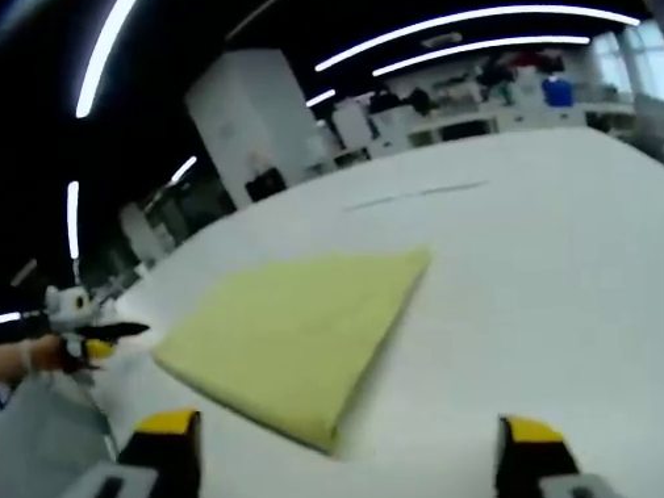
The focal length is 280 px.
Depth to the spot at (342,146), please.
roughly 2741 millimeters
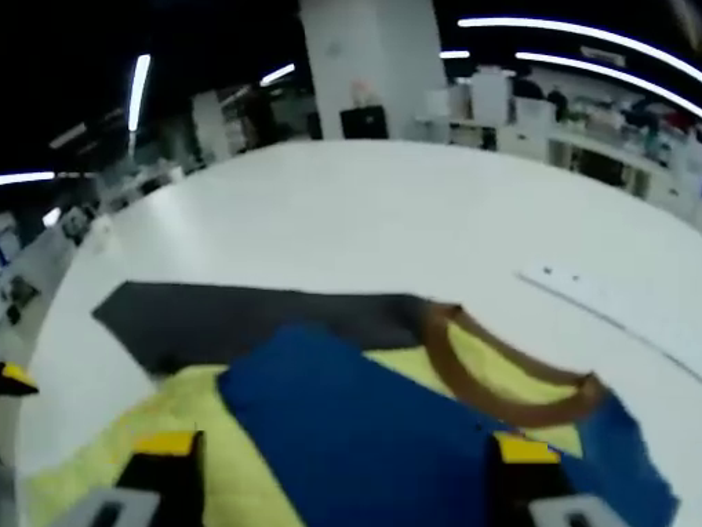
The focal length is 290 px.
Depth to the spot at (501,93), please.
roughly 1663 millimeters
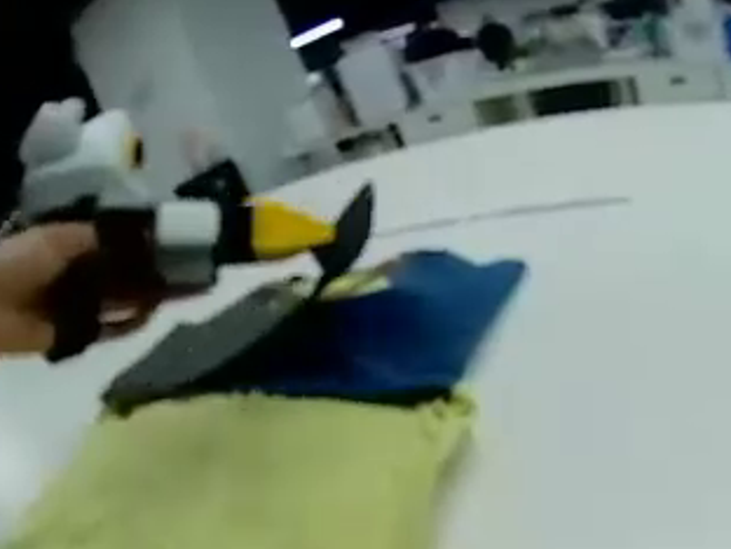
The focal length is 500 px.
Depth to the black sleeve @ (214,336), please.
roughly 436 millimeters
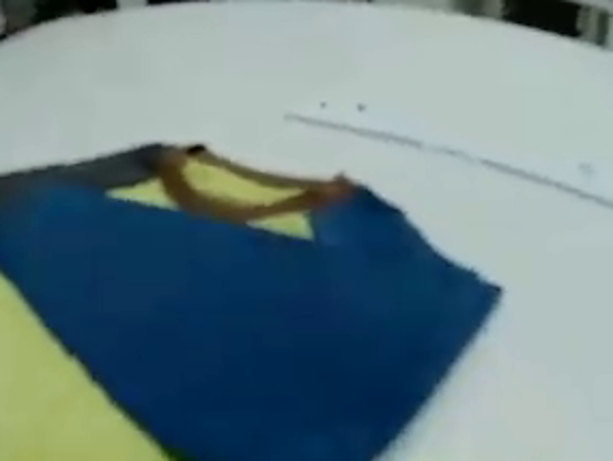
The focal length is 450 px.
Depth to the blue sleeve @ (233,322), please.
roughly 198 millimeters
